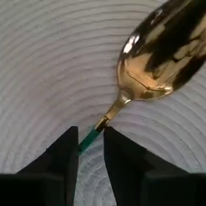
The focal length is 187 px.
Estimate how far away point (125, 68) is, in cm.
10.8
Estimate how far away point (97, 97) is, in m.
0.11
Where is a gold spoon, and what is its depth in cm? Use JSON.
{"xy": [167, 48], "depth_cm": 10.4}
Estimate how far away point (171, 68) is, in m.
0.11
